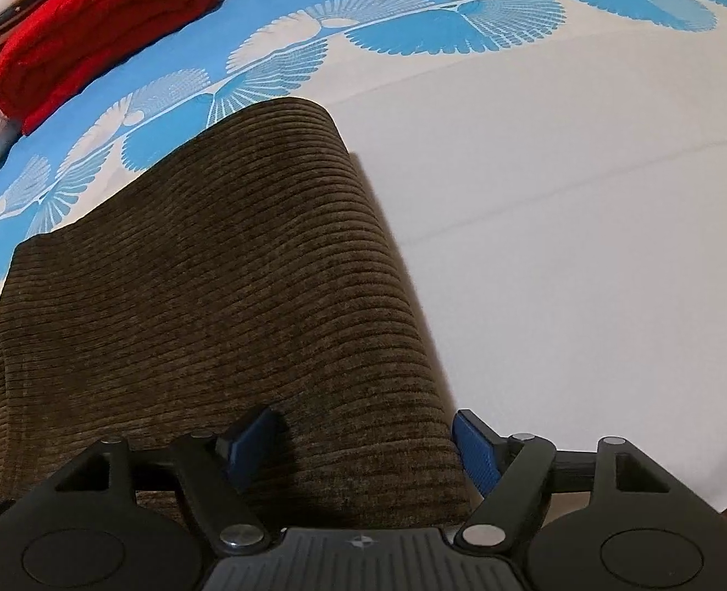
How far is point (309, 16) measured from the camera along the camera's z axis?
1.554 feet

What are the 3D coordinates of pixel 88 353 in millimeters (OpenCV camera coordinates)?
(-155, 30, 191)

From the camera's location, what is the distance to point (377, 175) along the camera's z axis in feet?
0.858

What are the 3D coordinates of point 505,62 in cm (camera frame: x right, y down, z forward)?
(12.3, -20.7, 30.4)

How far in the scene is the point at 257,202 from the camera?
0.649ft

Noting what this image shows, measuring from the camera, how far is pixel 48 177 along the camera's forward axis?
0.464m

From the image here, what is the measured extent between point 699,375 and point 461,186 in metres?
0.175

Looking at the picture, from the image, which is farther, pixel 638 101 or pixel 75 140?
pixel 75 140

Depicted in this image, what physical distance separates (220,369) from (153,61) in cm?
70.6

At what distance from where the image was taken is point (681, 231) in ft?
0.612

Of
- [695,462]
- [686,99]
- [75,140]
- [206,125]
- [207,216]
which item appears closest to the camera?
[695,462]

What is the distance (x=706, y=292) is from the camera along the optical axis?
0.166 meters

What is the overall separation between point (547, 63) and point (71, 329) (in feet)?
1.376

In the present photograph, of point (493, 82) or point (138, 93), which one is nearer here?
point (493, 82)

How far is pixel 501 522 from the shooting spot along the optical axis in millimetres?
58

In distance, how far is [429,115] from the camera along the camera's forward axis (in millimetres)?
284

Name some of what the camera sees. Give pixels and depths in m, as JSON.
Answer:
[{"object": "red folded blanket", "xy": [110, 22], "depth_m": 0.579}, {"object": "bed sheet", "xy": [560, 226], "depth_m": 0.209}, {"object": "pants", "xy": [236, 291], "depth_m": 0.168}]

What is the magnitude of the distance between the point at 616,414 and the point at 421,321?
4.15 inches
